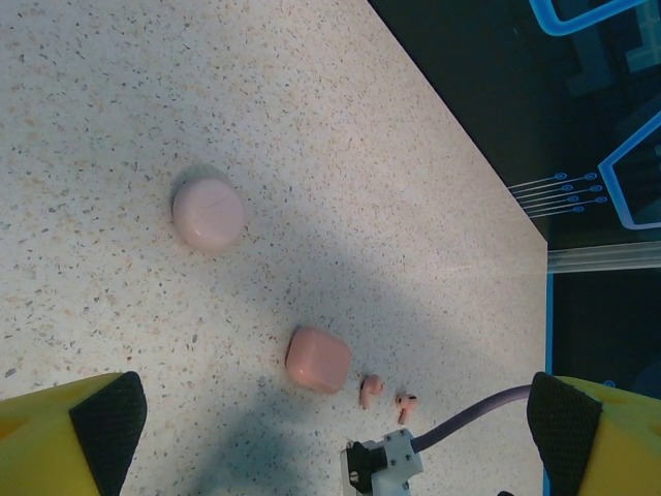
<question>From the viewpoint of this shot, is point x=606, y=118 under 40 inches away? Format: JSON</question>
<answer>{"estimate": true}</answer>
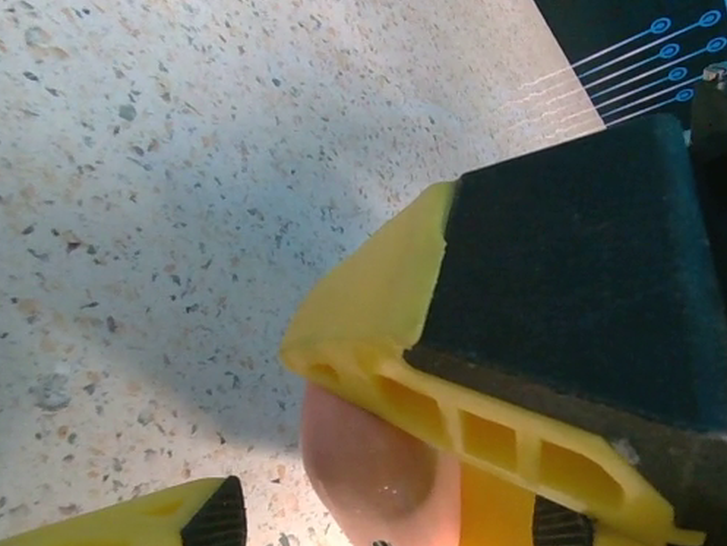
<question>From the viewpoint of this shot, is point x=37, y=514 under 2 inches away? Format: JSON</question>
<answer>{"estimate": false}</answer>
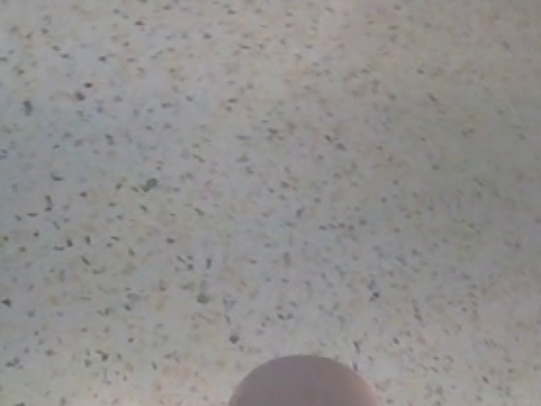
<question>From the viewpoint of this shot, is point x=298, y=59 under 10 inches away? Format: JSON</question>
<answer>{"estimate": false}</answer>
